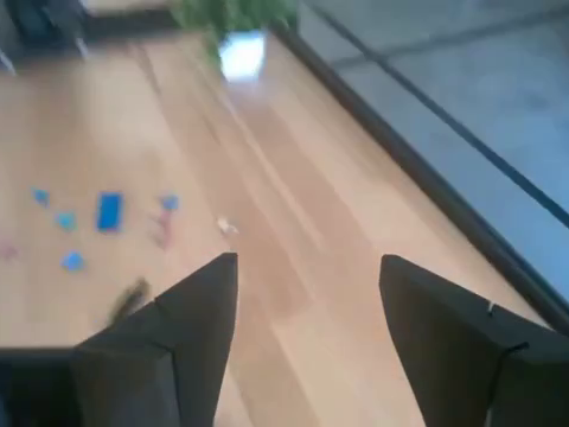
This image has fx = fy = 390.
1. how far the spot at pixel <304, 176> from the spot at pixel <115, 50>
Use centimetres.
The straight-line distance between the spot at pixel <304, 176> and the spot at pixel <115, 50> is 38.6 cm.
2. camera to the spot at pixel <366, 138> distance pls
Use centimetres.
The estimated depth of the spot at pixel <366, 138> from the camera is 51.9 cm.
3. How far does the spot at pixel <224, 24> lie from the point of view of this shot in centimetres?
The distance from the camera to the spot at pixel <224, 24> is 49.0 cm.
